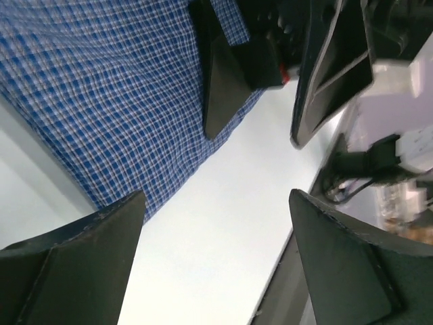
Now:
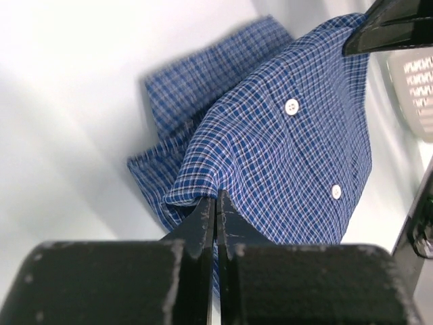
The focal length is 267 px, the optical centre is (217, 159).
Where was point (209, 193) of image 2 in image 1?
moved
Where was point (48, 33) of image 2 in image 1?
out of view
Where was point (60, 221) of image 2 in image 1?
out of view
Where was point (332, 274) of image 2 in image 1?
on the gripper
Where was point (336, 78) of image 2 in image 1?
out of view
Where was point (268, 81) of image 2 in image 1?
out of view
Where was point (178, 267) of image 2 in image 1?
on the gripper
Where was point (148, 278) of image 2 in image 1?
on the gripper
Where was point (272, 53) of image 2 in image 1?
out of view
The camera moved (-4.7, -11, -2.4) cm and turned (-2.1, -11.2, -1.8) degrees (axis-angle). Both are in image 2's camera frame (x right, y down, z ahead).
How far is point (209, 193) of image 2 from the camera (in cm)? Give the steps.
Match in image 1: it moved, so can't triangulate
Depth by eye: about 13.9 cm
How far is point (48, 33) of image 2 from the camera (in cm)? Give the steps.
Match in image 1: out of view, so can't triangulate
Depth by eye: about 16.3 cm
